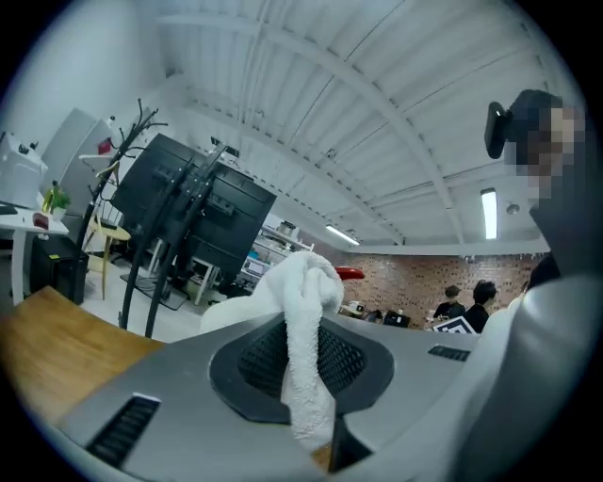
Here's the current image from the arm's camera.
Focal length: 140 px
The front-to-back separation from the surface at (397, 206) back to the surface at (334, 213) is 124 cm.
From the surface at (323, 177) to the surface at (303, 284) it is 253 cm.
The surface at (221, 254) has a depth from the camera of 91 cm.
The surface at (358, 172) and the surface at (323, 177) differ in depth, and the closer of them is the surface at (358, 172).
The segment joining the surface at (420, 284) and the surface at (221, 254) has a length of 356 cm.
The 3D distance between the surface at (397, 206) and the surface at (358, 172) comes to 101 cm.
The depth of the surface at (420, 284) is 236 cm.
